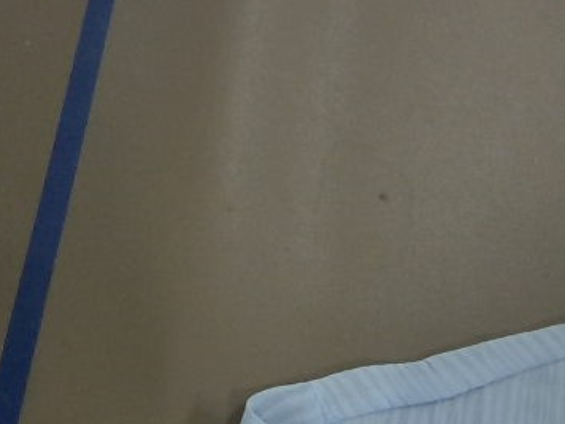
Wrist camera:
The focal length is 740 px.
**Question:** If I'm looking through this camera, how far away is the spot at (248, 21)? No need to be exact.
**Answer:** Approximately 0.30 meters.

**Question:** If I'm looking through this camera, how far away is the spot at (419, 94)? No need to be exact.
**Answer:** Approximately 0.31 meters.

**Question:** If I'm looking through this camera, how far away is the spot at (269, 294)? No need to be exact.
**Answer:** Approximately 0.26 meters.

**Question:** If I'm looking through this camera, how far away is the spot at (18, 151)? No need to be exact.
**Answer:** Approximately 0.26 meters.

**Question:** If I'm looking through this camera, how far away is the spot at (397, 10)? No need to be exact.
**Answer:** Approximately 0.32 meters.

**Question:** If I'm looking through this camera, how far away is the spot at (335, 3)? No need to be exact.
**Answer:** Approximately 0.31 meters.

